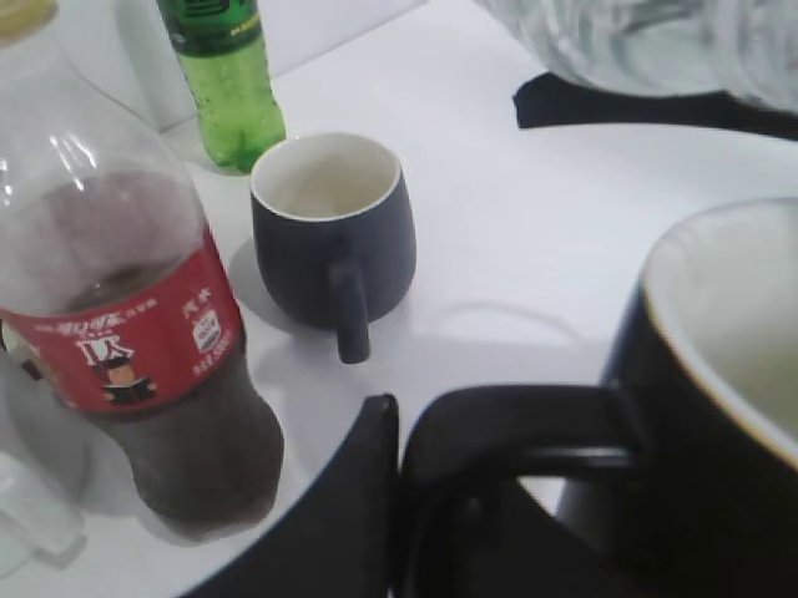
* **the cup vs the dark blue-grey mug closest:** the cup
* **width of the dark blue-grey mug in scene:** 85 mm
